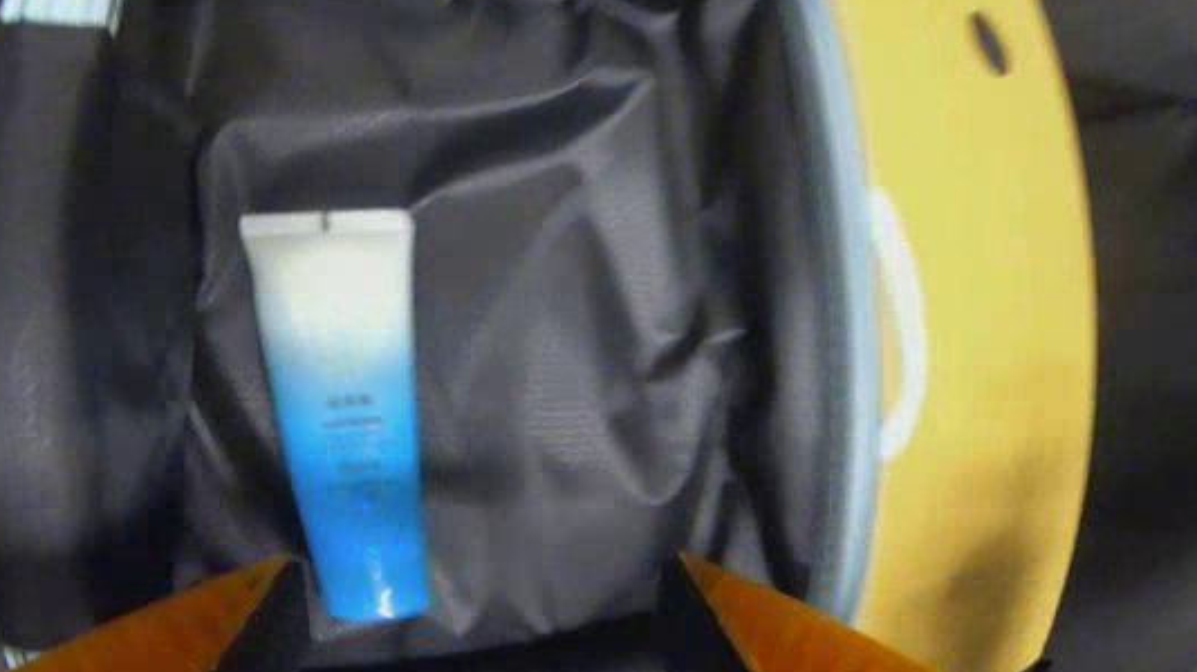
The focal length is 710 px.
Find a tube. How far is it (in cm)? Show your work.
Position in the image: (332, 256)
Edges: (276, 419), (415, 412)
Apparent size = √((415 - 276)² + (419 - 412)²) = 139 px
True size ≈ 3.9 cm
Distance from the camera = focal length × true size / apparent size = 710 × 3.9 / 139 = 19.9 cm
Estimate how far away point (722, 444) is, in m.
0.243
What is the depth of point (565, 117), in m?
0.236
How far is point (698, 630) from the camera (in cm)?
12.1
